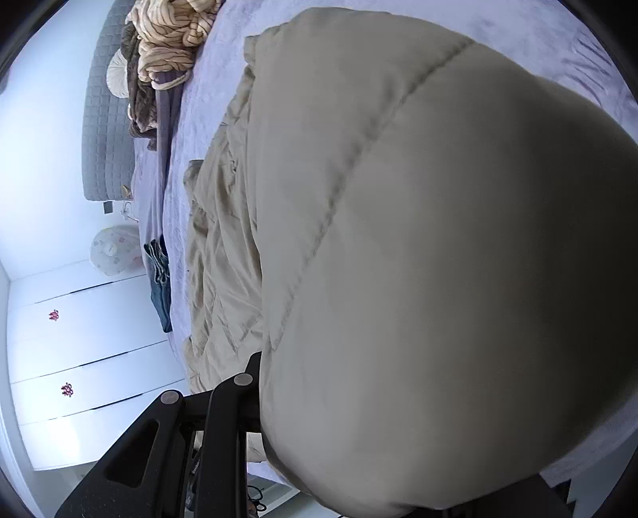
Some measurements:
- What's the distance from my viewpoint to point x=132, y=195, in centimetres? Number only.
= 134.5
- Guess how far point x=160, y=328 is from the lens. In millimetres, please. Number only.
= 1825
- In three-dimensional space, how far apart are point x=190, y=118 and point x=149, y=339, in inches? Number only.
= 76.3
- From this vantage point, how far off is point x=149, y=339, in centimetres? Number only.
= 170.1
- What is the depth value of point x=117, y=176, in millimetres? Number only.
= 1240
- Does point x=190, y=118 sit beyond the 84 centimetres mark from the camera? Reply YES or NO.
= NO.
